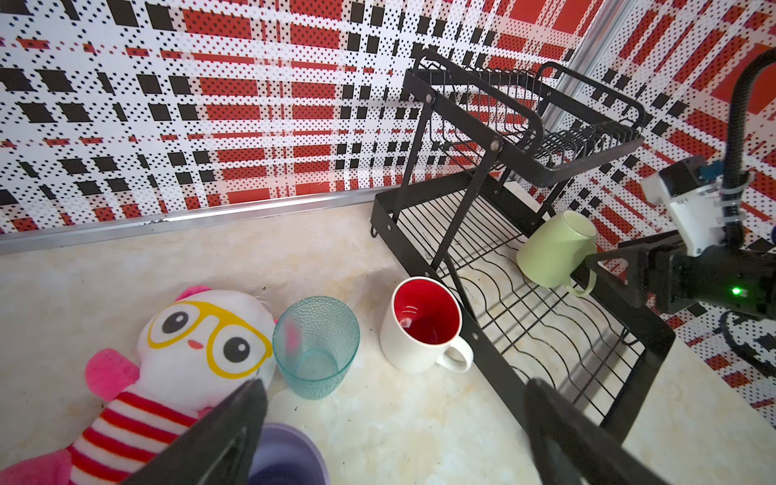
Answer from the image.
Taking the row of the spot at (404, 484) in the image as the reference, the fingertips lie above it.
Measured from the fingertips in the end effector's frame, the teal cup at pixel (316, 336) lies 0.088 m to the left, 0.148 m down and 0.173 m forward.
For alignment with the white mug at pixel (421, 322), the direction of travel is right.
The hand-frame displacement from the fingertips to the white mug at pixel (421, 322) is 0.041 m to the right, 0.174 m down and 0.222 m forward.
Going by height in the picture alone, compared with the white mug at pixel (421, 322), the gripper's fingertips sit lower.
